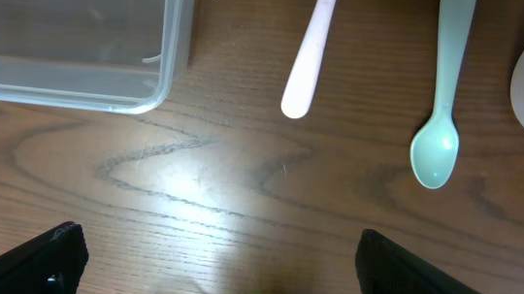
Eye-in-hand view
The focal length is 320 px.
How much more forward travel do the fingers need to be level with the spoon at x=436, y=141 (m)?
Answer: 0.141 meters or so.
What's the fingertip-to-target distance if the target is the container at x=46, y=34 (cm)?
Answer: The container at x=46, y=34 is 24.4 centimeters away.
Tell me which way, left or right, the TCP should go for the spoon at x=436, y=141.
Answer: Right, as far as I can tell.
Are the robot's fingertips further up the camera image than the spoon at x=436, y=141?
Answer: No.
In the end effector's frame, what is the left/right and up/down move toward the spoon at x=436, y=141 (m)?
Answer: You'd move 0.164 meters right and 0.029 meters down.
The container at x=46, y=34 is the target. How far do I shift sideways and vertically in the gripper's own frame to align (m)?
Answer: Shift 0.141 meters left and 0.041 meters up.
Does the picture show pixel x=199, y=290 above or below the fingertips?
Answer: Pixel x=199, y=290 appears below the fingertips in the picture.
